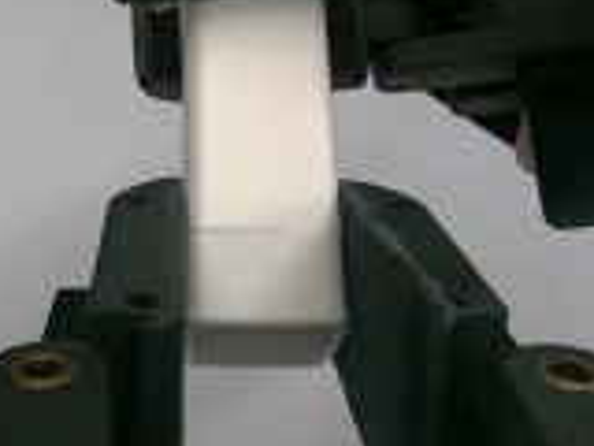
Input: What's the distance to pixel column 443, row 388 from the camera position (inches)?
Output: 3.1 inches
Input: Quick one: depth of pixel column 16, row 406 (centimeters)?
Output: 6.3 centimeters
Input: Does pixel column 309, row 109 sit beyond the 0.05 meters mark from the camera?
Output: Yep
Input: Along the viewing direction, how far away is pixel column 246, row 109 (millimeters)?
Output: 96 millimeters
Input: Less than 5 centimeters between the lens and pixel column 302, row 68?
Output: Nope
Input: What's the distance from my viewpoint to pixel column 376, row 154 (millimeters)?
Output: 386 millimeters
